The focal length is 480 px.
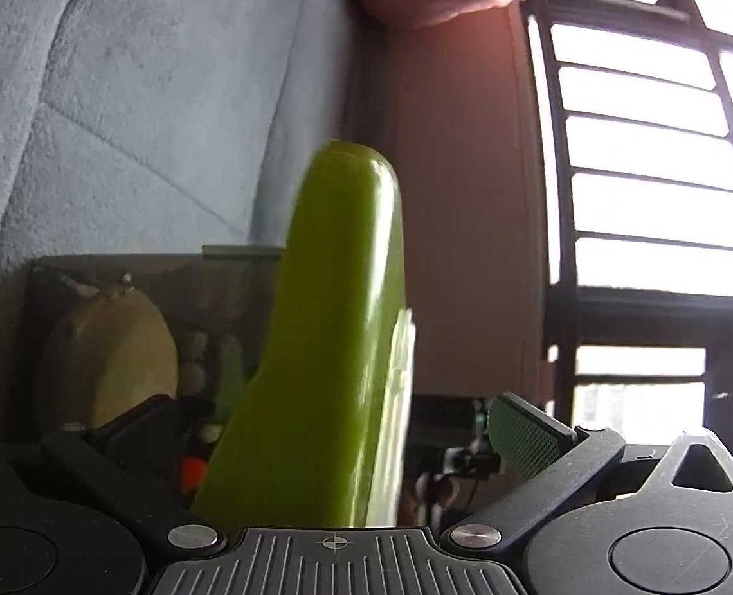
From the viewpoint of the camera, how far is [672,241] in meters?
0.774

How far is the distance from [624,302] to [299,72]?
660 mm

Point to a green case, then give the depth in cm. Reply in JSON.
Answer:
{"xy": [332, 319], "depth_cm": 8.0}

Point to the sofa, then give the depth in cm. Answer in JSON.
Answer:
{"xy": [11, 49], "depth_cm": 12.2}

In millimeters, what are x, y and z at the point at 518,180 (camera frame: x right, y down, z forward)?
(258, -194, 767)

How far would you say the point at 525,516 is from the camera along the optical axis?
69 mm

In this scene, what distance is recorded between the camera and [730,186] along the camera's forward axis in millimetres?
776

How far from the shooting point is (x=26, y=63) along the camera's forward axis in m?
0.132

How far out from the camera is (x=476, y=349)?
2.407 ft

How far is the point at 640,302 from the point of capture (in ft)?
2.530

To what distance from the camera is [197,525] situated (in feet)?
0.211

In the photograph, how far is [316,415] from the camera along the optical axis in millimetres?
80

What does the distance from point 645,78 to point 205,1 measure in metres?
0.956

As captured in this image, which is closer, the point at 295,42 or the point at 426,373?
the point at 295,42

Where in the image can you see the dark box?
[152, 281]

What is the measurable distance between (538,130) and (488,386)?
1.513 feet

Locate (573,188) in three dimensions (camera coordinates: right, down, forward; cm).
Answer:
(37.9, -19.4, 80.4)

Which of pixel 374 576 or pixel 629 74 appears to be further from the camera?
pixel 629 74

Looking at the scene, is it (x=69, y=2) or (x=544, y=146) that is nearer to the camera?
(x=69, y=2)

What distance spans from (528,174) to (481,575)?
792 mm
